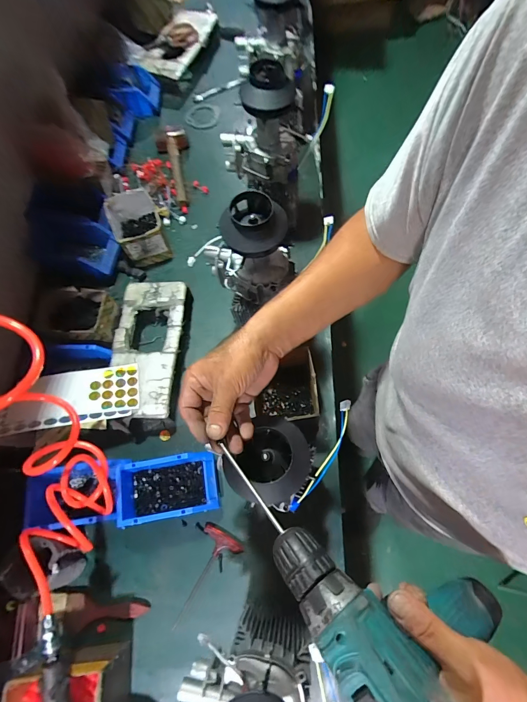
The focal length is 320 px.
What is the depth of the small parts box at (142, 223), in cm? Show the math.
Edges: (124, 191), (151, 266)
Actual size ~ 21.0 cm
Apparent size = sqrt((151 - 124)**2 + (266 - 191)**2) = 80 px
Depth = focal length * actual size / apparent size = 320 * 21.0 / 80 = 84.0 cm
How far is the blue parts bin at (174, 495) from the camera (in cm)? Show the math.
Edges: (116, 497), (218, 479)
Actual size ~ 21.1 cm
Apparent size = sqrt((218 - 116)**2 + (497 - 479)**2) = 104 px
Depth = focal length * actual size / apparent size = 320 * 21.1 / 104 = 64.9 cm
